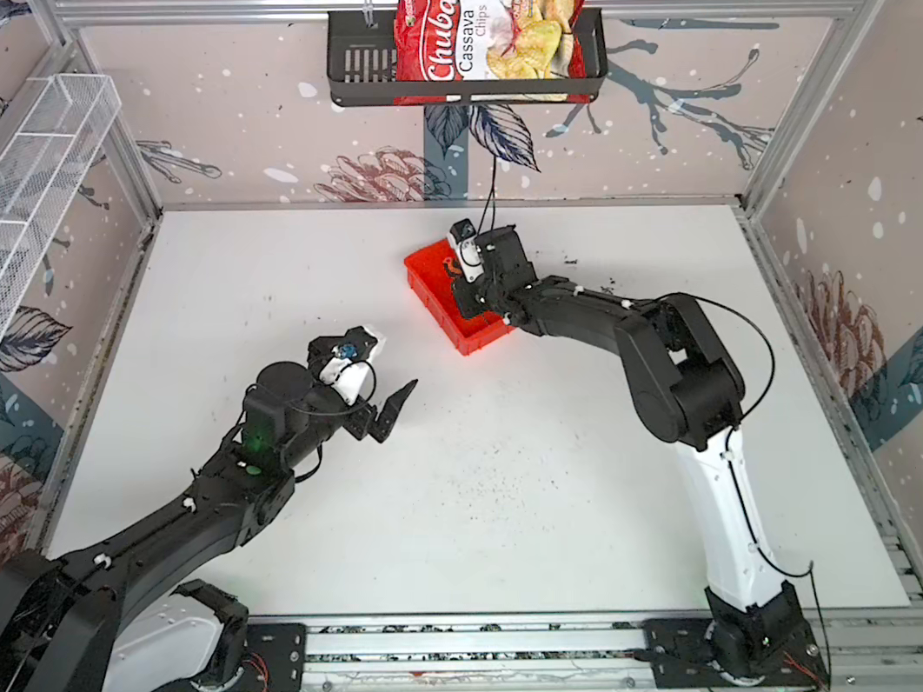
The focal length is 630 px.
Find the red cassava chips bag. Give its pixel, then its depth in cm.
(449, 27), 89.1 cm
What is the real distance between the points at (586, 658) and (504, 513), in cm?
18.7
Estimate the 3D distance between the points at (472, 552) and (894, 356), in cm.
66.4
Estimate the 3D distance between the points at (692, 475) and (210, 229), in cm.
95.4
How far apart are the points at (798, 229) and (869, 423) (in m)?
0.35
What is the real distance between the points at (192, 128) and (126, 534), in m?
0.79
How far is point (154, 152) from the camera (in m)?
1.18
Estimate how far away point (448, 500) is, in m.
0.87
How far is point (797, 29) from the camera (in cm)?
99.3
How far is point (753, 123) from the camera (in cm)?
114.8
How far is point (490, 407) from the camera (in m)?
0.96
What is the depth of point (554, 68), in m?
0.89
